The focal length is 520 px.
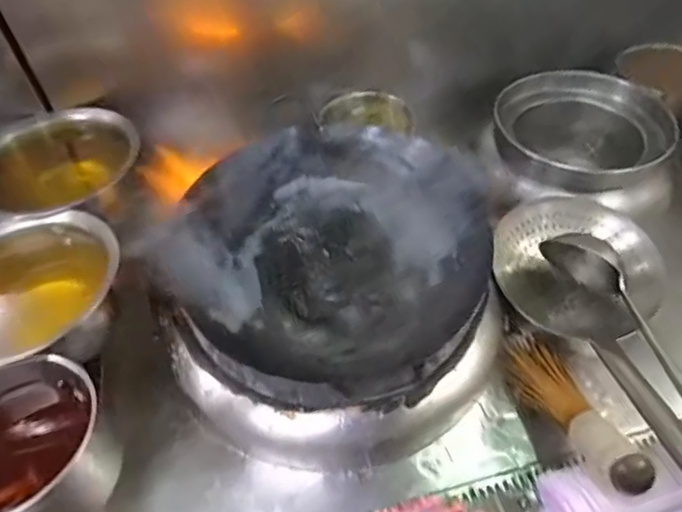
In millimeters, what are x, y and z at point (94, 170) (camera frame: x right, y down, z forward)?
(-484, -167, 1022)

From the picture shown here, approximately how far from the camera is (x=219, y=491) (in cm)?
70.5

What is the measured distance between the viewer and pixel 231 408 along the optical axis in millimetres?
705

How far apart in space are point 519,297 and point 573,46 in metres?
0.812

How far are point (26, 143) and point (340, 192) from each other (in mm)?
548

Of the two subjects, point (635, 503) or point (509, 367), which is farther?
point (509, 367)

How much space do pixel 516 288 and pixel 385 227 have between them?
0.242m

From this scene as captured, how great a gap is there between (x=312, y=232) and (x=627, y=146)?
26.54 inches

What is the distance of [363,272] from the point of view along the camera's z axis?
31.41 inches

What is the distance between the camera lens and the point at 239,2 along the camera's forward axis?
108.5 centimetres

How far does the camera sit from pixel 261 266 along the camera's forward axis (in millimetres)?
794

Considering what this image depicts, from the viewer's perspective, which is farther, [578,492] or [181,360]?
[181,360]

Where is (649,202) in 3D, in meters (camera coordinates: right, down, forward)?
(0.595, -0.103, 1.011)

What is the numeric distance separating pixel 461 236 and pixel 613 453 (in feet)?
1.066

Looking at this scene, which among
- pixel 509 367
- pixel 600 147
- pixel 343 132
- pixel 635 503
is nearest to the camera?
pixel 635 503

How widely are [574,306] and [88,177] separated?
0.919 meters

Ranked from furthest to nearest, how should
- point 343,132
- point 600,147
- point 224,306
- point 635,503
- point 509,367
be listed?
point 600,147
point 343,132
point 509,367
point 224,306
point 635,503

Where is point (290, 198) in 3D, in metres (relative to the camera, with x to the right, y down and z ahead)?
(-0.083, -0.094, 0.853)

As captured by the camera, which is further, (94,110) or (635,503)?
(94,110)

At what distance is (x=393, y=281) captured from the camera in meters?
0.759

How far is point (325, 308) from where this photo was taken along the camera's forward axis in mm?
738

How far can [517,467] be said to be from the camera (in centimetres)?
72.5

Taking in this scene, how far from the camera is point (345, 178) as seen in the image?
857mm
